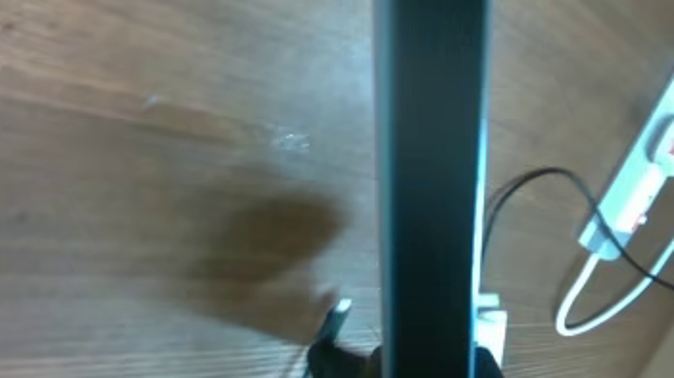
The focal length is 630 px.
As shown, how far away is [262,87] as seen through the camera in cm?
30.4

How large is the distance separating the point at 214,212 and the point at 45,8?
0.404 feet

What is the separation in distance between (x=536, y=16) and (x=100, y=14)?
0.257 metres

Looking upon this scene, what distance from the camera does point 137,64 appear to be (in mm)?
269

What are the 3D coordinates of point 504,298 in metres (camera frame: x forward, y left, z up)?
(0.533, -0.146, -0.096)

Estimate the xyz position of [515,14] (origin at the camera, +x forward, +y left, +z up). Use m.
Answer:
(0.371, -0.111, 0.109)

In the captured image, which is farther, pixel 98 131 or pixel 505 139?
pixel 505 139

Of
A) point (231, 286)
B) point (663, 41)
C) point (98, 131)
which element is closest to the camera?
point (98, 131)

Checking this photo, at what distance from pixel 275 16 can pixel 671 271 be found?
67.2 cm

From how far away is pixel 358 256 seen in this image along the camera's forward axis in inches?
15.82

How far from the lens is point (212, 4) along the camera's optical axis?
10.71 inches

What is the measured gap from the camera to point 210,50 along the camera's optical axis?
281mm

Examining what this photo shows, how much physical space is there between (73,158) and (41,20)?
0.059 metres

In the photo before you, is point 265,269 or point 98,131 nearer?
point 98,131

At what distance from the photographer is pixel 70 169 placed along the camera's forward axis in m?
0.277

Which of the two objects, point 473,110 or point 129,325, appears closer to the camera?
point 473,110

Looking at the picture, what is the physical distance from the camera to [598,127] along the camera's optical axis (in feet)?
1.594

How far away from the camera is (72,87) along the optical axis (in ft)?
0.855

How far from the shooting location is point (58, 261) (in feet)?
0.971

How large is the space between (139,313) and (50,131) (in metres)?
0.110

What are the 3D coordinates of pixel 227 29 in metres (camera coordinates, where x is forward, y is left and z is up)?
(0.281, 0.047, 0.070)

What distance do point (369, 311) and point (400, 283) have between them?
15.16 inches

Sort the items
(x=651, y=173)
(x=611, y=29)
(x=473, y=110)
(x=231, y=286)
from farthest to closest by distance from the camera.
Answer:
(x=651, y=173)
(x=611, y=29)
(x=231, y=286)
(x=473, y=110)
